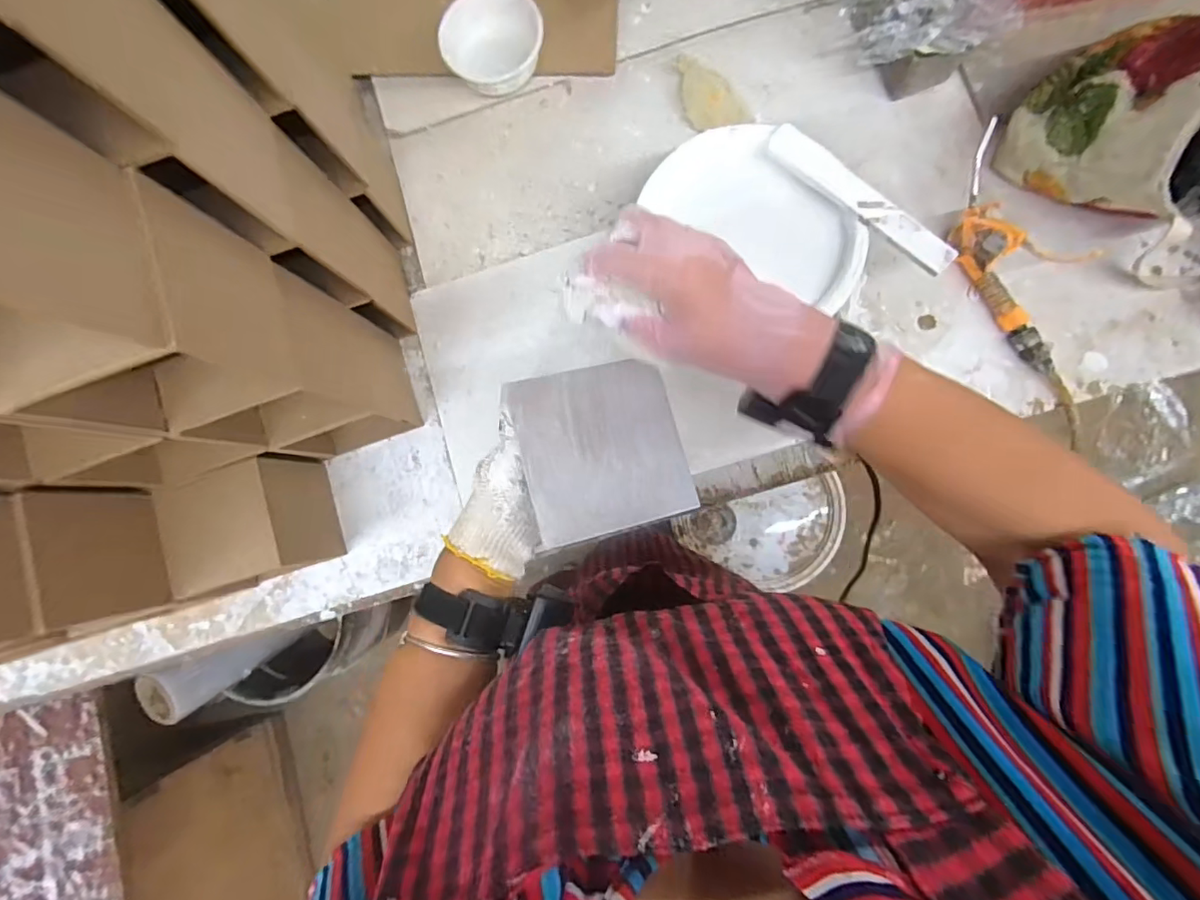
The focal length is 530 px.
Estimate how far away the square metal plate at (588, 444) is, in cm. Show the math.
Endpoints: (574, 369), (619, 533)
Physical span ≈ 11.2 cm
Apparent span = sqrt((619 - 574)^2 + (533 - 369)^2) = 170 px
Distance = focal length * physical span / apparent span = 530 * 11.2 / 170 = 34.9 cm
